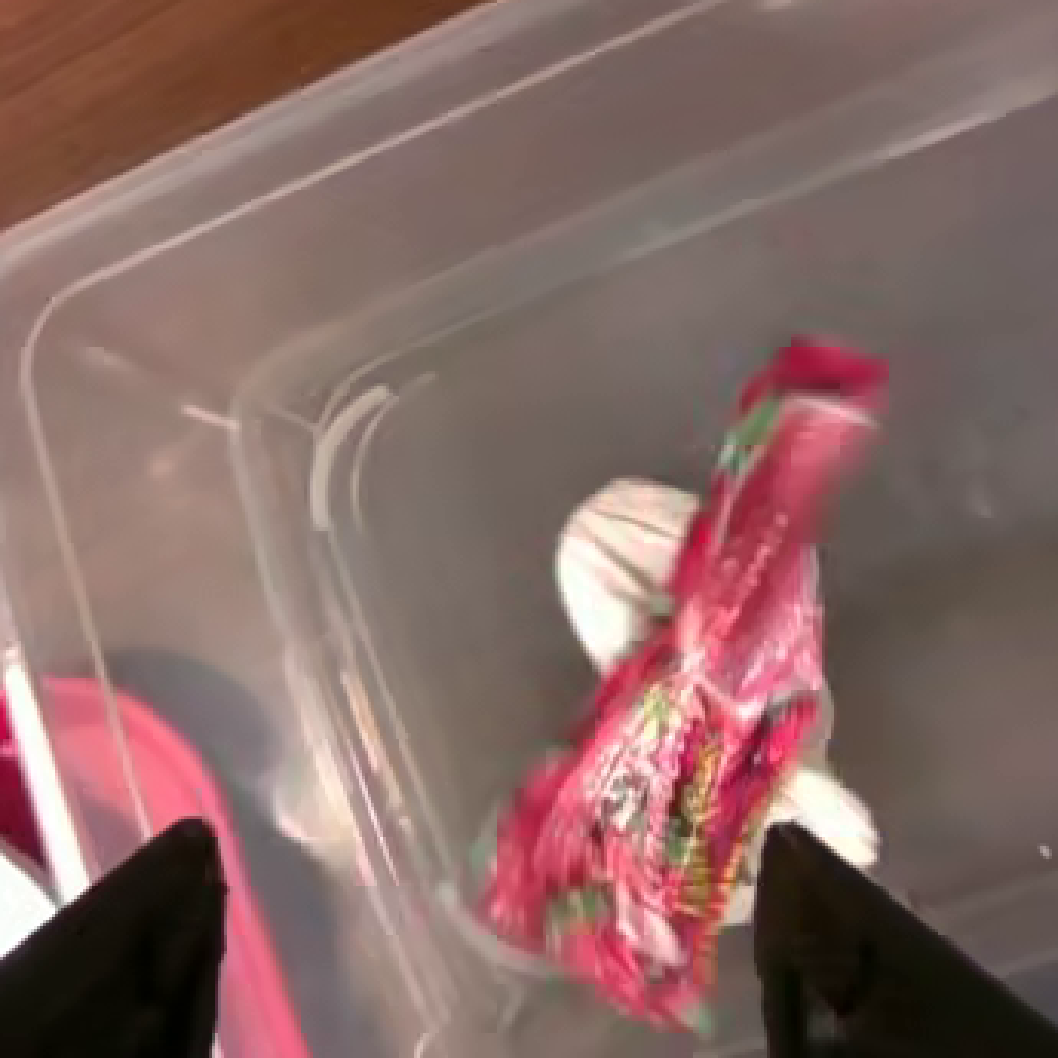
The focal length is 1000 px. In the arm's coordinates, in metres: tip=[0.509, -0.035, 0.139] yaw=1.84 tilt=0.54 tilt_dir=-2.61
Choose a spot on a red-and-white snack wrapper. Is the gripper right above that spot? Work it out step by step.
Red-and-white snack wrapper: at (682, 706)
Going straight down, the gripper lands at: (582, 707)
Gap right in the picture ≈ 0.022 m
Gap up in the picture ≈ 0.007 m
Picture right, in the arm's axes = (cos(yaw), sin(yaw)) = (cos(1.84), sin(1.84)) = (-0.266, 0.964)
Picture up, in the arm's axes = (-sin(yaw), cos(yaw)) = (-0.964, -0.266)
Move = gap right * picture right + gap up * picture up = 0.022 * (-0.266, 0.964) + 0.007 * (-0.964, -0.266) = (-0.013, 0.019) m
New position = tip + move = (0.509, -0.035) + (-0.013, 0.019) = (0.496, -0.016) m
Length of the move = sqrt((-0.013)^2 + 0.019^2) = 0.023 m
Lined up (within 0.02 m)? 0.023 >= 0.02, so no
